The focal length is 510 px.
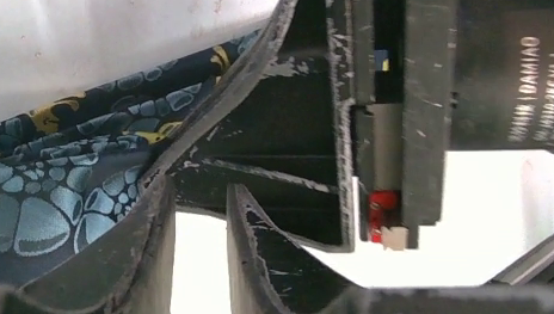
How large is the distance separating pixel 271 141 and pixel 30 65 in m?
0.099

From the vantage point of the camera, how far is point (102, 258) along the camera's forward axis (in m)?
0.090

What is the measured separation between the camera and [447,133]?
0.133 m

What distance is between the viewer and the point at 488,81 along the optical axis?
0.134 m

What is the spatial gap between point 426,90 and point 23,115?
0.141 m

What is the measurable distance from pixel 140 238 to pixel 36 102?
11.1cm

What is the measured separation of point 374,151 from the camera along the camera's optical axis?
14.4 cm

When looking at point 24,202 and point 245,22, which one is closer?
point 24,202

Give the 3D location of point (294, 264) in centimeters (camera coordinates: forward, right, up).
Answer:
(9.2, 0.3, -1.9)

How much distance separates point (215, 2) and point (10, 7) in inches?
3.67

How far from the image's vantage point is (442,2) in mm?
114

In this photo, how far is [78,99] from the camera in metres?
0.194

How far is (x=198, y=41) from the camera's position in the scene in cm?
23.2

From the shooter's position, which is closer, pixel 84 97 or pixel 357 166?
pixel 357 166

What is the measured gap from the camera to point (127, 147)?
7.17 inches

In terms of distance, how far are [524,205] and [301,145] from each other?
37.5 centimetres

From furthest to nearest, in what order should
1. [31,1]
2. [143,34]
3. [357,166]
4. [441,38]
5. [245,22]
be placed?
[245,22]
[143,34]
[31,1]
[357,166]
[441,38]

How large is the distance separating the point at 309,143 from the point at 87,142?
0.087 m

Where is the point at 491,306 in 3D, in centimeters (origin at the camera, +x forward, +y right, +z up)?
(4.0, 1.5, -1.1)

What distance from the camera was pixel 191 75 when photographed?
22.3cm

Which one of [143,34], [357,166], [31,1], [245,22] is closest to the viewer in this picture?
[357,166]

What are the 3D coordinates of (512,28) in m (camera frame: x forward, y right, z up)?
(0.130, 0.056, 0.031)

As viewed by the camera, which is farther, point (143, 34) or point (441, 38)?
point (143, 34)
